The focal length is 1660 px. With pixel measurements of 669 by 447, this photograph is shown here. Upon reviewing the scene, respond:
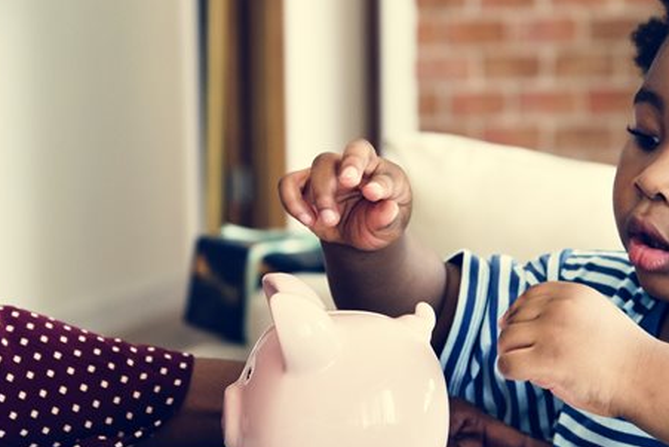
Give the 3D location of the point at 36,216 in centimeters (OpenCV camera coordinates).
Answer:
(-80, -2, 440)

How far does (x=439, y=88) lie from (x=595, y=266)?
11.7ft

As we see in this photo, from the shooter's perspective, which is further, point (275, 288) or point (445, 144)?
point (445, 144)

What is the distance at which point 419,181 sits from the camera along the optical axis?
6.95ft

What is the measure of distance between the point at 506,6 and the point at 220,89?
1249 mm

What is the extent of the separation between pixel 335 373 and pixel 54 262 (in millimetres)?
3632

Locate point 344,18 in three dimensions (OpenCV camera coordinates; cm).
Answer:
(3, -66, 535)

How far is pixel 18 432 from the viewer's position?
119 cm

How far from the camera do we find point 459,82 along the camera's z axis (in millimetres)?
4972

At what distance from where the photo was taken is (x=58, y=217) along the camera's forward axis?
14.9 ft

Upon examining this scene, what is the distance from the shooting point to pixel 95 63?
4.79 meters

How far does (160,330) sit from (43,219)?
0.61 m

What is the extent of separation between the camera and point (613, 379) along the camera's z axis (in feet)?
3.44

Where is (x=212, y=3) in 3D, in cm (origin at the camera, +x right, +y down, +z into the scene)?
(-42, -75, 569)

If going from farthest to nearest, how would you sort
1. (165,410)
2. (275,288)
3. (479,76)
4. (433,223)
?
(479,76)
(433,223)
(165,410)
(275,288)

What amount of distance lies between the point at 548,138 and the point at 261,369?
157 inches

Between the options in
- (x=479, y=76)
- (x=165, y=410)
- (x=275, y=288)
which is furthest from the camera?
(x=479, y=76)

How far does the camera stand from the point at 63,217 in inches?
181

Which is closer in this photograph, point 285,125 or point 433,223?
point 433,223

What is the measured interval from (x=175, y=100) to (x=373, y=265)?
4193mm

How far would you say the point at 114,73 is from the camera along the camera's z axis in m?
4.95

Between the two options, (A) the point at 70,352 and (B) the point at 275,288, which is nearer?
(B) the point at 275,288

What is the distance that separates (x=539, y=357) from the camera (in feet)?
3.45
